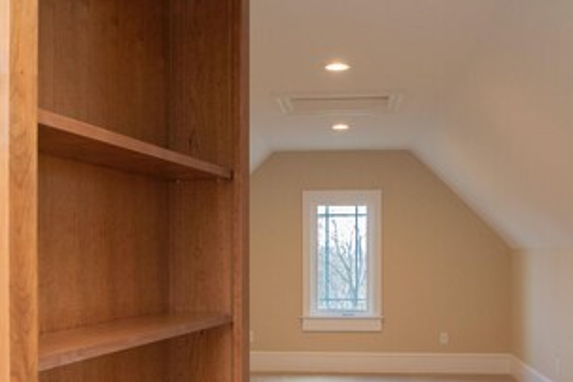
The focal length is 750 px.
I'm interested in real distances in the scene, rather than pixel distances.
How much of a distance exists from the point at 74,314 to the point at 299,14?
2.18m

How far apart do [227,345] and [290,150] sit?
5922 mm

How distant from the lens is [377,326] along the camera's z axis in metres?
7.61

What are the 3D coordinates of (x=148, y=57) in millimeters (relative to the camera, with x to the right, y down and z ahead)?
(-355, -340, 2003)

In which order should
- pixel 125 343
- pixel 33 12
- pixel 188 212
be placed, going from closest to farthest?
1. pixel 33 12
2. pixel 125 343
3. pixel 188 212

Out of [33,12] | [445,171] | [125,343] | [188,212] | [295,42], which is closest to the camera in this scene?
[33,12]

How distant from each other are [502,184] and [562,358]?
1.41 m

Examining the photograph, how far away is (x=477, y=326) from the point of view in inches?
295

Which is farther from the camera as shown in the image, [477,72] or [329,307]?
[329,307]

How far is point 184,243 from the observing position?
6.68 feet

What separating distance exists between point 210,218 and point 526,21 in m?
1.90

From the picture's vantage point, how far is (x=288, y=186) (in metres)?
7.84

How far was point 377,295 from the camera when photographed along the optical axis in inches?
302

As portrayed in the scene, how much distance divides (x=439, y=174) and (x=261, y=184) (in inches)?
71.8

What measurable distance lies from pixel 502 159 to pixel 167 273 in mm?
3645

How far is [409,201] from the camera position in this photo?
7706 mm

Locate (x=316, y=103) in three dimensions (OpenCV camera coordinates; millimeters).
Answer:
(214, -604, 5333)

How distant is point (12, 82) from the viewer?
1.04m

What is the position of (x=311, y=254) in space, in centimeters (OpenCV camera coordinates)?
(26, 66, 780)

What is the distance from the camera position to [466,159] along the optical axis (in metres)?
6.05

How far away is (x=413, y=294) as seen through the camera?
25.0ft

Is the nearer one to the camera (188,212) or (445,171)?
(188,212)

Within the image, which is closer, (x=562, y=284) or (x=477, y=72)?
(x=477, y=72)
